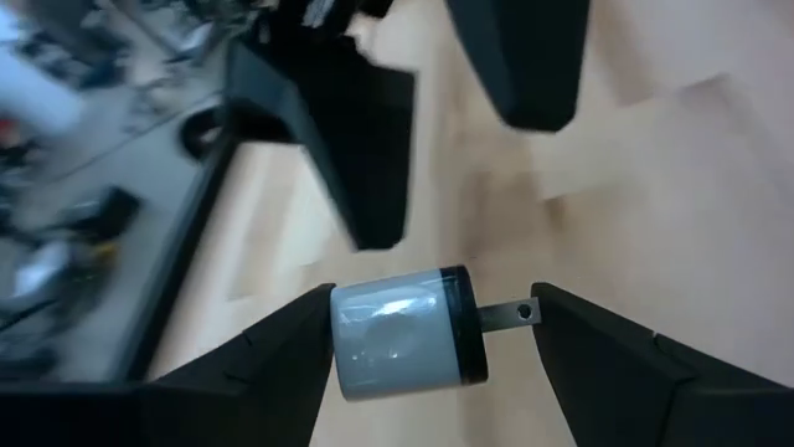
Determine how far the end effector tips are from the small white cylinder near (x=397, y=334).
0.9 inches
